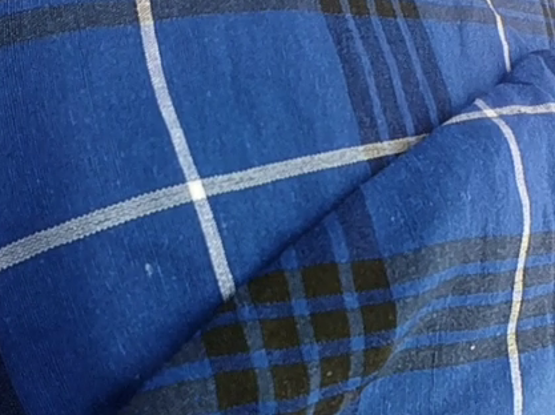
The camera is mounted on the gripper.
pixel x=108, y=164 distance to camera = 7.7 cm
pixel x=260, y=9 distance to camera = 9.7 cm
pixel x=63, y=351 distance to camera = 7.0 cm
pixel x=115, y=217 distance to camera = 7.7 cm
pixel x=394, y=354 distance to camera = 9.4 cm
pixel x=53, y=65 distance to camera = 7.3 cm
